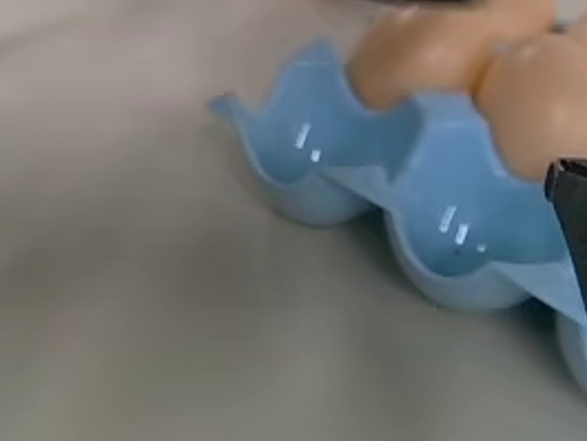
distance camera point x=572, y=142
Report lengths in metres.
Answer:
Looks like 0.218 metres.
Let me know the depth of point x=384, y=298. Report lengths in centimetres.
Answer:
Around 24.3 centimetres.
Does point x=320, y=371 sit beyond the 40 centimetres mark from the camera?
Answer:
No.
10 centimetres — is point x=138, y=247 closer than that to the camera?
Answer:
No.
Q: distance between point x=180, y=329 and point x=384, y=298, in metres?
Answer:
Close to 0.059 metres.
